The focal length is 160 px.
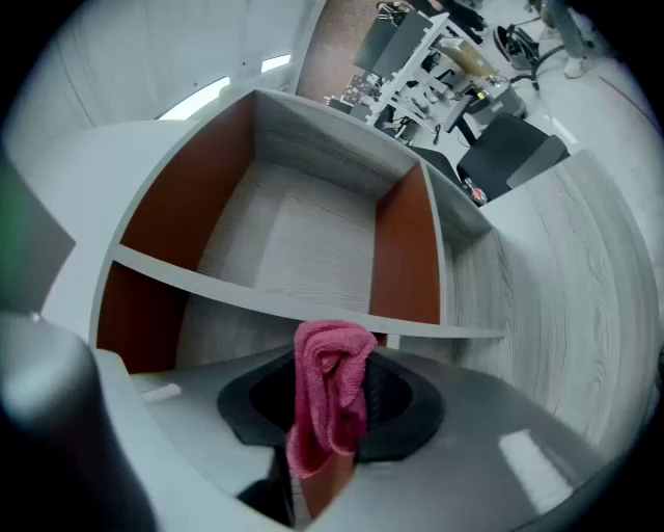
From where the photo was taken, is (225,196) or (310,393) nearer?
(310,393)

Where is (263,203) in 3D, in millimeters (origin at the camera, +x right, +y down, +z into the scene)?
(-114, -103, 235)

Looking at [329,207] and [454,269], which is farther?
[454,269]

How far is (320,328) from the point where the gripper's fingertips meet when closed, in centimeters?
2.8

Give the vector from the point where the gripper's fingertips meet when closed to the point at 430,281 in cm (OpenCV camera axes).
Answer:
(11.5, -3.6, 5.2)

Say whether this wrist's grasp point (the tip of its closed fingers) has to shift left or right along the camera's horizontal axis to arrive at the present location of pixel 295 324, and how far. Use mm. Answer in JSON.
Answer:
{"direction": "left", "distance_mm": 45}

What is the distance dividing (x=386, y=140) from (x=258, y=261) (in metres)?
0.265

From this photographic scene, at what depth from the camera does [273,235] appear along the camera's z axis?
0.752ft

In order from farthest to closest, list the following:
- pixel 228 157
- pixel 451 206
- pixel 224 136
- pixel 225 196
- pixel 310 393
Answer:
pixel 451 206
pixel 225 196
pixel 228 157
pixel 224 136
pixel 310 393

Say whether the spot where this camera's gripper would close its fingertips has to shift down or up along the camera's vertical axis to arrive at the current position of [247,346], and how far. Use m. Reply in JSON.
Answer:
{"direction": "down", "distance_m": 0.054}

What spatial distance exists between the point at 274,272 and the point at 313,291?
6.4 centimetres

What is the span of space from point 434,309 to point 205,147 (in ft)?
0.973

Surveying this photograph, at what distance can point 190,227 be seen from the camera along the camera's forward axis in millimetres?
142

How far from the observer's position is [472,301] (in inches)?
11.92

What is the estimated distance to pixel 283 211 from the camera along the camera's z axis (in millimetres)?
245

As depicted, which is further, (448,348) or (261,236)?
(448,348)

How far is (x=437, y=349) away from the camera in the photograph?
0.898 ft

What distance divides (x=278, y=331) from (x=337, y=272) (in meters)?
0.125

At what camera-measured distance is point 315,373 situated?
0.077 meters

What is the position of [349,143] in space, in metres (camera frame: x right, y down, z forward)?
(0.026, -0.193, 0.212)

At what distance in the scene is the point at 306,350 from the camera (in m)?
0.078

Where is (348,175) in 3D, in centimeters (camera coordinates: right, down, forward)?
(2.9, -17.0, 27.0)

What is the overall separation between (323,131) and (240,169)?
14.8 cm

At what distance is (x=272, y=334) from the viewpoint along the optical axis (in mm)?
194

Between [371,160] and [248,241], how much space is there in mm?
240

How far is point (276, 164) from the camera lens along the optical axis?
26.1cm

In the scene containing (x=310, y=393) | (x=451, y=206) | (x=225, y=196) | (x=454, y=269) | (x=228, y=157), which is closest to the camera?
(x=310, y=393)
